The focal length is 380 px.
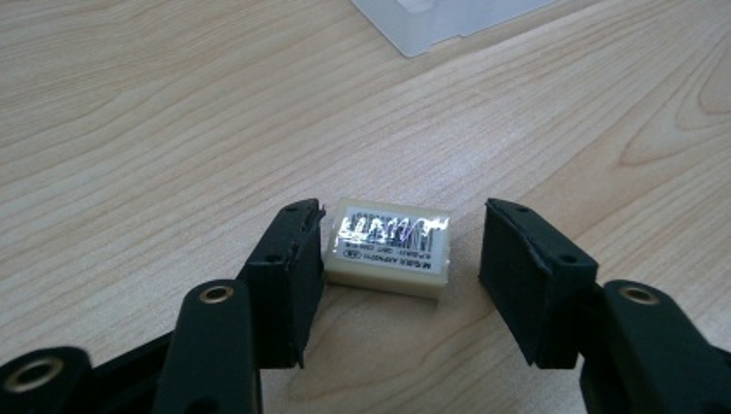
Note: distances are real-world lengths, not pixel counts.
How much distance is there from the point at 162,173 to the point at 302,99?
5.7cm

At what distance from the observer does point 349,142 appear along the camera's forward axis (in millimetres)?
134

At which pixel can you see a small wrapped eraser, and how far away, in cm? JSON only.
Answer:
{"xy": [388, 249], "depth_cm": 10.1}

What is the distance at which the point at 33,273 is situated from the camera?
0.360 ft

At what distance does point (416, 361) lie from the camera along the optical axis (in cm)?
9.7

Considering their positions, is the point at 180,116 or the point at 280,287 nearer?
the point at 280,287

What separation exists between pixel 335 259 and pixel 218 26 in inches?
5.15

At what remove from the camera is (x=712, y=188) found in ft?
0.406

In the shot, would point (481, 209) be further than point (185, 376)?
Yes

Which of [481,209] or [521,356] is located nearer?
[521,356]

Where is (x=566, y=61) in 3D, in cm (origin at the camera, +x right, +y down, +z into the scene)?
(8.4, -6.1, 15.5)

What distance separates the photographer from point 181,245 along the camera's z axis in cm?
11.4

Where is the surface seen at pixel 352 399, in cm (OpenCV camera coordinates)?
(-0.3, 4.8, 9.3)

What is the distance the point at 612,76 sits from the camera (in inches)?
5.93

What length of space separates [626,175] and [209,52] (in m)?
0.168

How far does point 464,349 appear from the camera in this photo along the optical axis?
99 millimetres

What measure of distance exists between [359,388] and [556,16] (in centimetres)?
17.8

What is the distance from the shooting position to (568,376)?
0.313 ft
